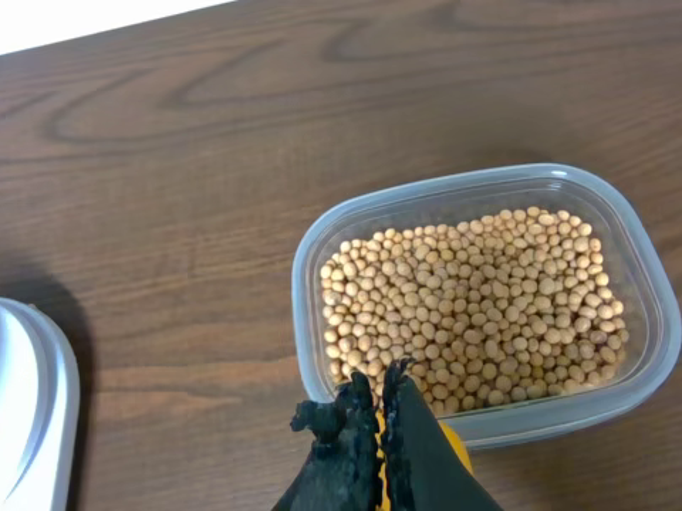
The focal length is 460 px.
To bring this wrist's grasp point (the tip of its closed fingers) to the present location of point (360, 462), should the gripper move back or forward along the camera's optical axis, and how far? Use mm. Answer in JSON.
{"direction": "back", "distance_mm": 28}

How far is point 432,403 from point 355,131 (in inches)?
8.24

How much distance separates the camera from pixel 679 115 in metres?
0.300

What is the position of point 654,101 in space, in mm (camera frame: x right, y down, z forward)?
(219, -108, 308)

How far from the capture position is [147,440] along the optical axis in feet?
0.881

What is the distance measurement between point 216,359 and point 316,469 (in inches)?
9.02

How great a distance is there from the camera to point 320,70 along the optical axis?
14.48 inches

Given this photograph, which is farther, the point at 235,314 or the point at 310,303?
the point at 235,314

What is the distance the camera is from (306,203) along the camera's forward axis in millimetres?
318

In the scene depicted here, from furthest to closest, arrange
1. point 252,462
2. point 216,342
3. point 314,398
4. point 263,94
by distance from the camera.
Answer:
point 263,94 → point 216,342 → point 252,462 → point 314,398

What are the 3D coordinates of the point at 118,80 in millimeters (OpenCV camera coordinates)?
(-189, -150, 399)

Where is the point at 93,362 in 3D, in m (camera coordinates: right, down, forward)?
(-0.154, 0.067, 0.294)

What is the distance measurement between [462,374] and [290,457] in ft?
0.363

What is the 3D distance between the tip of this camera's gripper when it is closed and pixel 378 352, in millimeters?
115

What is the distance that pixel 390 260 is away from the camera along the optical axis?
0.759 ft

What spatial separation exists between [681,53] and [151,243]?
40.6cm

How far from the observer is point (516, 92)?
0.329 metres

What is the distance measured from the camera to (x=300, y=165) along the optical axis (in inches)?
13.06

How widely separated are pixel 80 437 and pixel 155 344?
6.6 centimetres

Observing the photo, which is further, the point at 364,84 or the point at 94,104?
the point at 94,104

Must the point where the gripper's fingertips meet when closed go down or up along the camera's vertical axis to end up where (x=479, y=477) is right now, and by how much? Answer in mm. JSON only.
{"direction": "down", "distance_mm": 80}

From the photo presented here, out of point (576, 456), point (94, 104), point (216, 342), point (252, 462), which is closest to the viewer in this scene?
point (576, 456)

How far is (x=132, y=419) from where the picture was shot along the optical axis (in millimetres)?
275

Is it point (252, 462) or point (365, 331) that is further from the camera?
point (252, 462)

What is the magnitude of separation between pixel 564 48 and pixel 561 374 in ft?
0.862

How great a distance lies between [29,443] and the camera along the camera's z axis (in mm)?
247

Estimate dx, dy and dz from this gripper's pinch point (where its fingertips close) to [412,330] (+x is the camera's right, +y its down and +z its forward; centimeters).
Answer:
(2.9, 0.0, 11.8)
